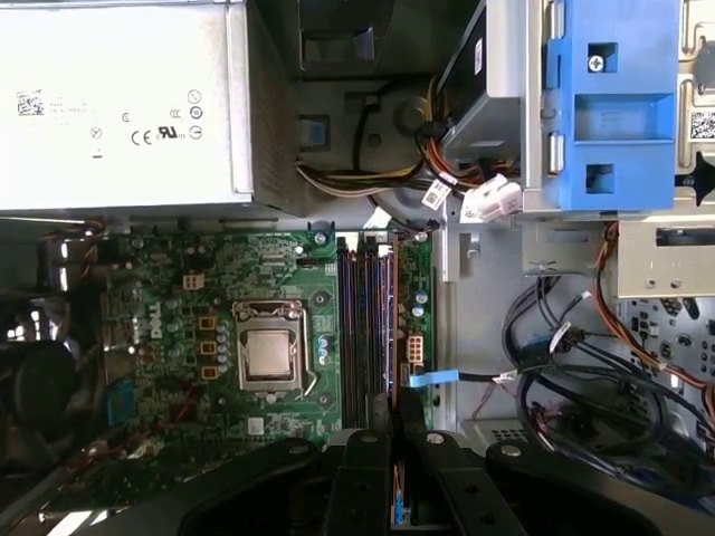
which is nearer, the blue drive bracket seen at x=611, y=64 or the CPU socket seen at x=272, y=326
The blue drive bracket
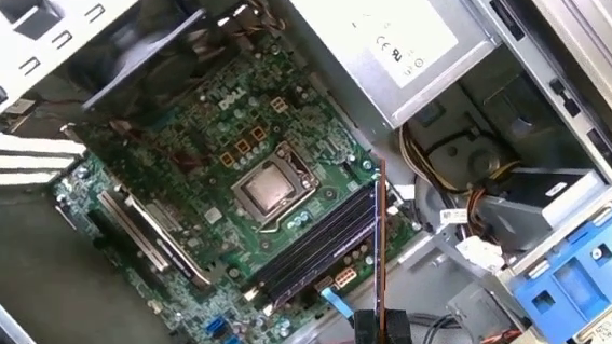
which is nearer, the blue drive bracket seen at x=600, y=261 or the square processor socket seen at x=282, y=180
The blue drive bracket
